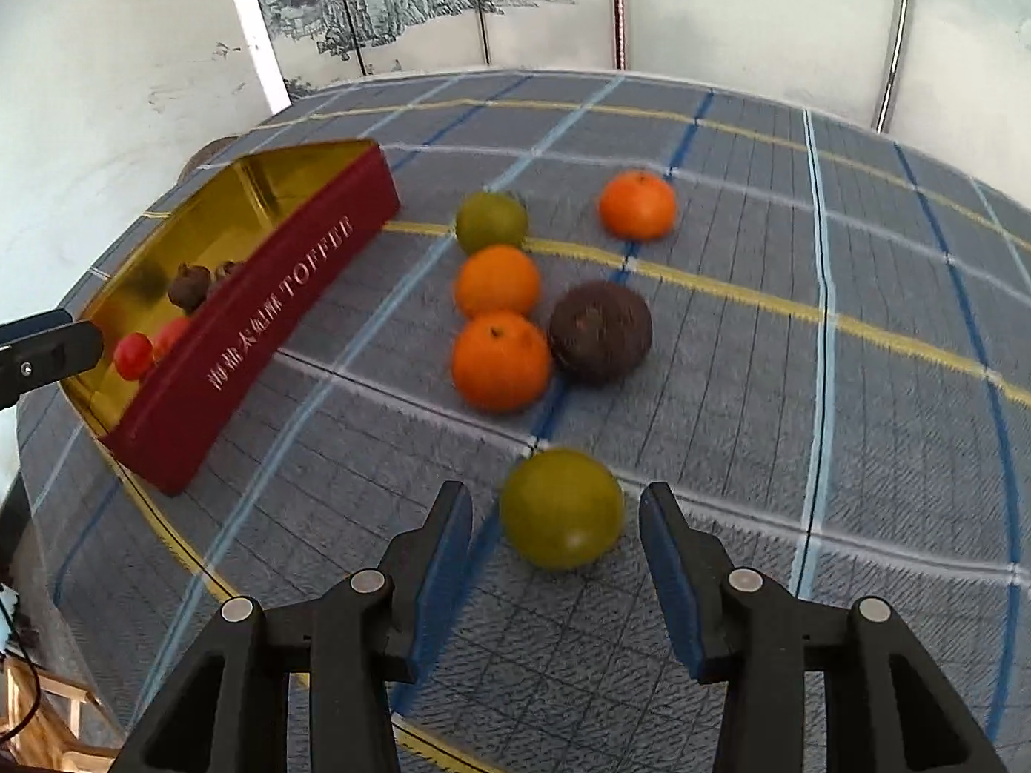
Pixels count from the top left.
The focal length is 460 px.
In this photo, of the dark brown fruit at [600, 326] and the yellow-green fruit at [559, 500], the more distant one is the dark brown fruit.
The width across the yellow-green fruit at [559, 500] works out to 0.03 m.
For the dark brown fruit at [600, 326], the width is 0.04 m.
